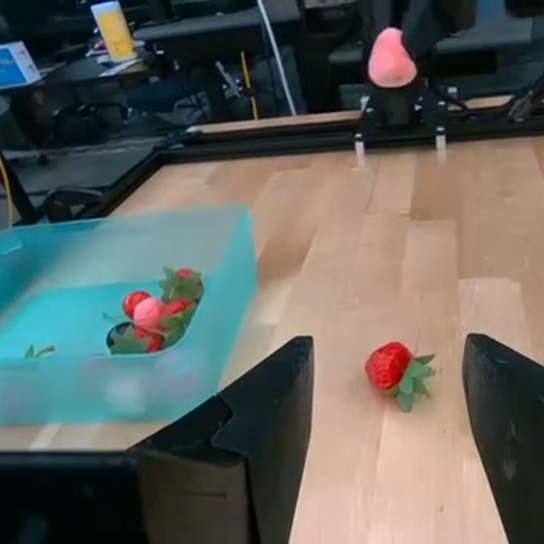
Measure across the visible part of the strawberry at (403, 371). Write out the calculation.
True size ≈ 4.0 cm
Edge pixels: (378, 349), (426, 390)
Apparent size = √((426 - 378)² + (390 - 349)²) = 63 px
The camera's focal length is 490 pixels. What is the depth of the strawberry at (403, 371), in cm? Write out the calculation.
Distance = focal length · true size / apparent size = 490 · 4.0 / 63 = 31.1 cm
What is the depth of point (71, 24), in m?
2.984
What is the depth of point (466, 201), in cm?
51.2
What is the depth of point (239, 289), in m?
0.398
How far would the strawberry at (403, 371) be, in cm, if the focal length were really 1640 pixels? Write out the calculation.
Distance = focal length · true size / apparent size = 1640 · 4.0 / 63 = 104.1 cm
